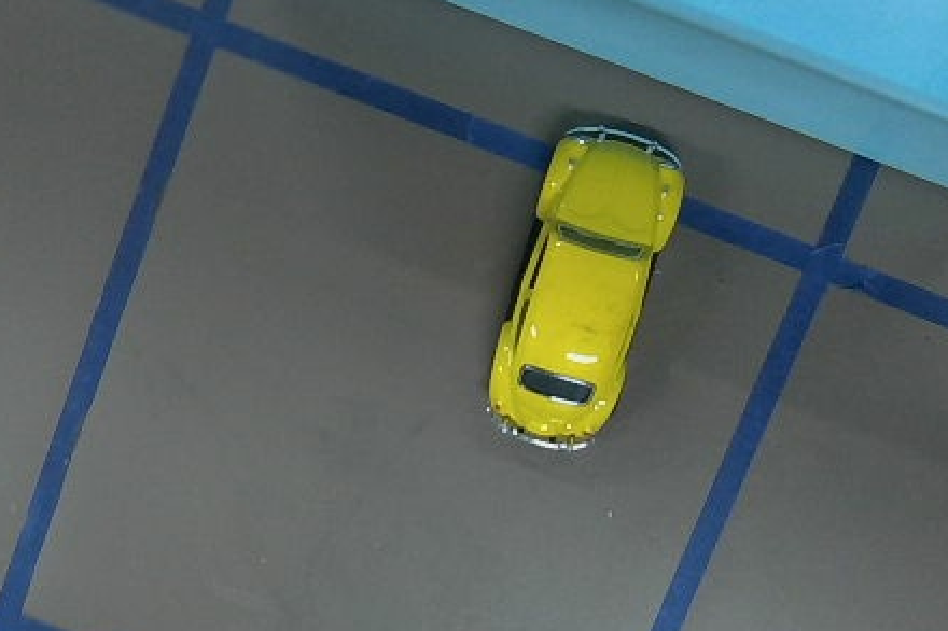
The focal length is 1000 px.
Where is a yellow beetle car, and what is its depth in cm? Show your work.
Location: (612, 192)
Endpoints: (524, 269), (641, 306)
Size in pixels = sqrt((641 - 524)^2 + (306 - 269)^2) = 123 px
Physical size ≈ 4.2 cm
Distance = focal length * physical size / size in pixels = 1000 * 4.2 / 123 = 34.1 cm
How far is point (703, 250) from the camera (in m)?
0.37
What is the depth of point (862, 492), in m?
0.37
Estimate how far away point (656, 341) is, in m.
0.37
